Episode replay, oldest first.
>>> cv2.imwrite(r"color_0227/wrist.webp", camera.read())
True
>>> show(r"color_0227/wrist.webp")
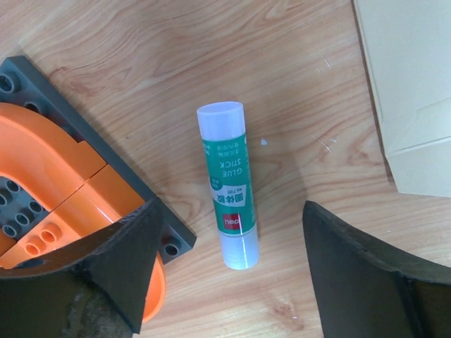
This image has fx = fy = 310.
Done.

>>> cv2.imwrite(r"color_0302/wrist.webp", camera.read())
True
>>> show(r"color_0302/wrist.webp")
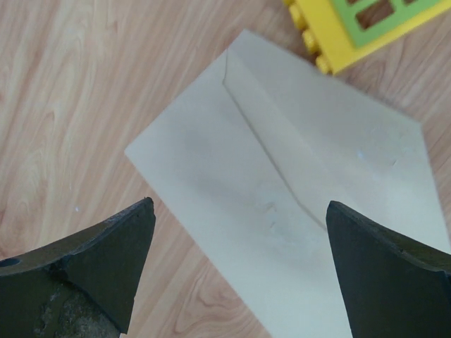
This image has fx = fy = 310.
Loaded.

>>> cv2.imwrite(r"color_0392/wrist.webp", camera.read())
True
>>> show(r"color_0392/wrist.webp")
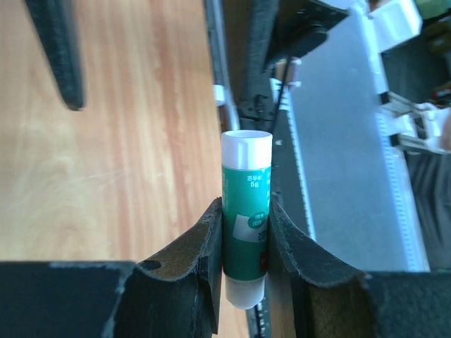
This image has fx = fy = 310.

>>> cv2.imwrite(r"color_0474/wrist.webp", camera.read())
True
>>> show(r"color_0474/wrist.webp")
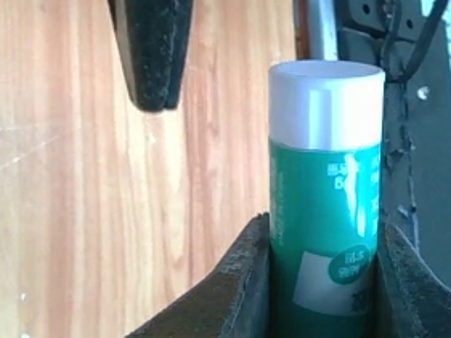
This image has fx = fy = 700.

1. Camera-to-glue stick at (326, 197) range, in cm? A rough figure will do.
11
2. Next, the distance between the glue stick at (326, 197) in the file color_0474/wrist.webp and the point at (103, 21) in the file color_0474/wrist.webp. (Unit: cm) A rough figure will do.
19
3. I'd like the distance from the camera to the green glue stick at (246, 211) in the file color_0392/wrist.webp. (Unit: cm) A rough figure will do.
11
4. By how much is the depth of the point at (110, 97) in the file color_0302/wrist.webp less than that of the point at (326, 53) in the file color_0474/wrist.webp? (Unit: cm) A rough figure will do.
13
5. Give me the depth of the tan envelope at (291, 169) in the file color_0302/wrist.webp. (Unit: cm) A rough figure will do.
20
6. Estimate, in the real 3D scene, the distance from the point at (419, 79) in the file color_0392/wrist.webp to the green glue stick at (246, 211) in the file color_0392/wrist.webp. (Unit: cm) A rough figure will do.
518
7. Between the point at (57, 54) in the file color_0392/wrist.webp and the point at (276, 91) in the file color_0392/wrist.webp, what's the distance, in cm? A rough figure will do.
39
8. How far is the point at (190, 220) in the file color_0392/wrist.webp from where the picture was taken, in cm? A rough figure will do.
31
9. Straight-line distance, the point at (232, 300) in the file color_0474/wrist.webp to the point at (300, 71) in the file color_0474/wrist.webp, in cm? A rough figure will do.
4
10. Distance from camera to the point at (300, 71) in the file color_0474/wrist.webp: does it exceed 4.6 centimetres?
Yes.
